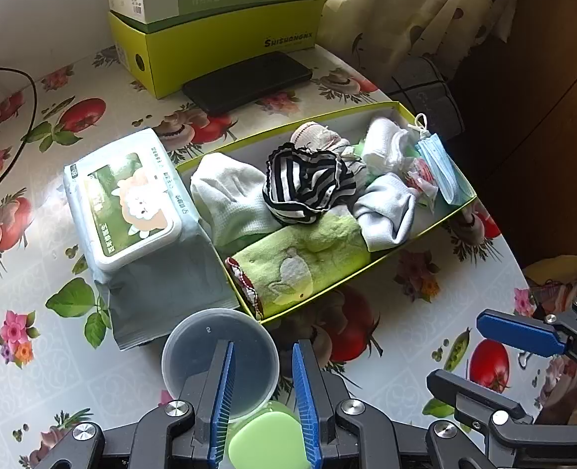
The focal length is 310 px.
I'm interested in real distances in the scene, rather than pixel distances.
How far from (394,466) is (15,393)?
0.30 metres

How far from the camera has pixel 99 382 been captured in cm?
18.9

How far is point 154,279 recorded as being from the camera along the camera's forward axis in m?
0.19

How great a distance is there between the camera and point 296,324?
9.46 inches

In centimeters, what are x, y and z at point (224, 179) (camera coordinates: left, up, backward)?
(5.0, 4.3, -23.4)

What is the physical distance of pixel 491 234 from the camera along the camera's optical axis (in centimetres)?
32.3

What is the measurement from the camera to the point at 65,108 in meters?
0.31

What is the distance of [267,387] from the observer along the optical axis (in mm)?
164

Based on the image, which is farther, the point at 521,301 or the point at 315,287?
the point at 521,301

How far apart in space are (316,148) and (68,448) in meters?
0.28

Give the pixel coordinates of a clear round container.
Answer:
[195,350]

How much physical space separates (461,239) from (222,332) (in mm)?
282

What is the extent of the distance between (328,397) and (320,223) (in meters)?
0.17

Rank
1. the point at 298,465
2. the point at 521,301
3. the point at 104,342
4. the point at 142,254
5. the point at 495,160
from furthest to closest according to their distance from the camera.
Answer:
the point at 495,160
the point at 521,301
the point at 104,342
the point at 142,254
the point at 298,465

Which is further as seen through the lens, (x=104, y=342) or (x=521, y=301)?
(x=521, y=301)

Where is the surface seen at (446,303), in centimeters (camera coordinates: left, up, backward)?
(-16.0, -6.4, -27.3)

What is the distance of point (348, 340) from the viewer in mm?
242

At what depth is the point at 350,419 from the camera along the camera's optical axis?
0.07 metres

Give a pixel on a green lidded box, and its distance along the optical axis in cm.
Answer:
[269,451], 14.4 cm
